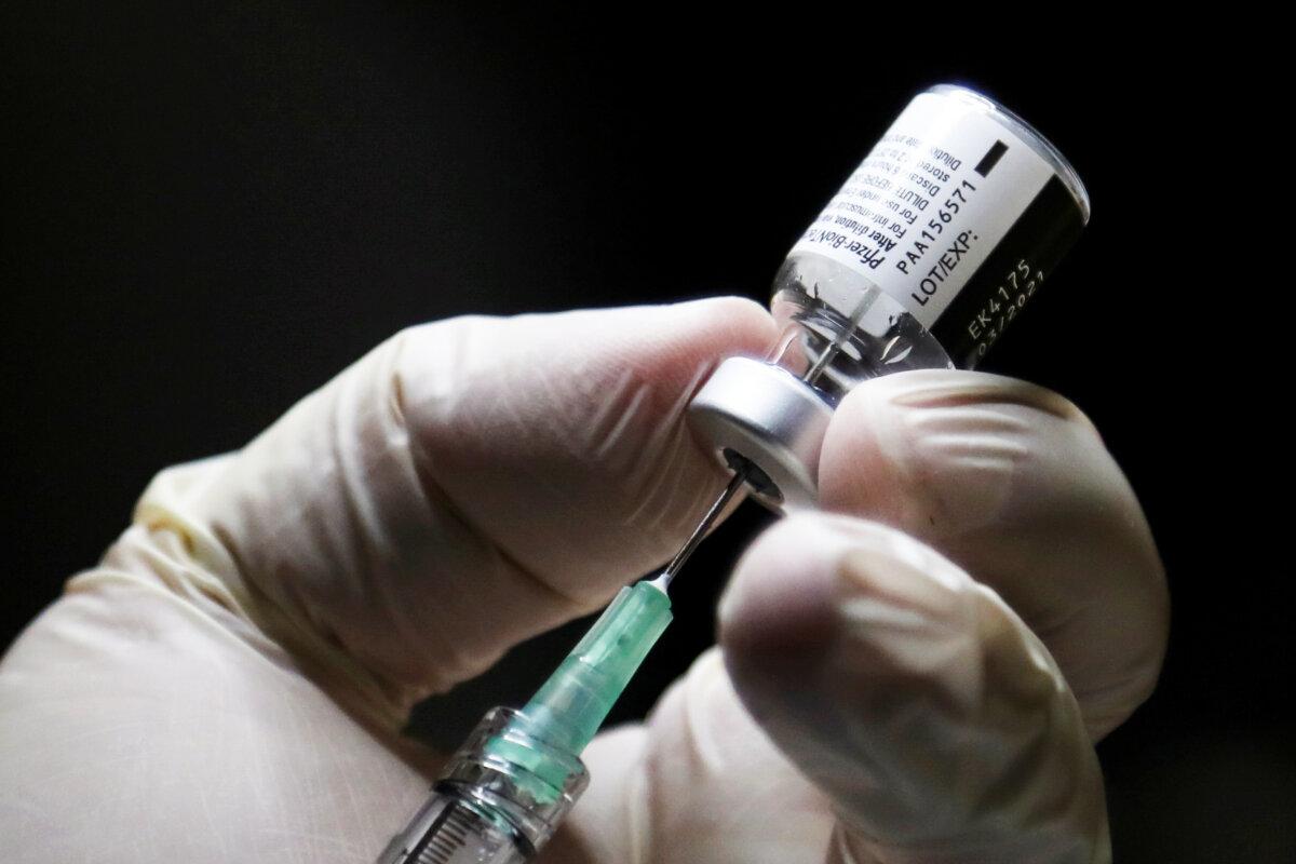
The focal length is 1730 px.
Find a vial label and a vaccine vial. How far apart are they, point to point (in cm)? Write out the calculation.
Vial label: pixel (942, 218), depth ≈ 13.0 cm
Vaccine vial: pixel (895, 279), depth ≈ 12.9 cm
Difference across the image ≈ 0.6 cm
Depth difference = 13.0 − 12.9 = 0.1 cm
Total distance = √(difference across the image² + depth difference²) = √(0.6² + 0.1²) = 0.6 cm
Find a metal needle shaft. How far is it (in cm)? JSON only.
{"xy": [701, 530], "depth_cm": 13.8}
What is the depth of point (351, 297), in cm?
20.2
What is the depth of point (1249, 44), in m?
0.172
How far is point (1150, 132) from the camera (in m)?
0.176
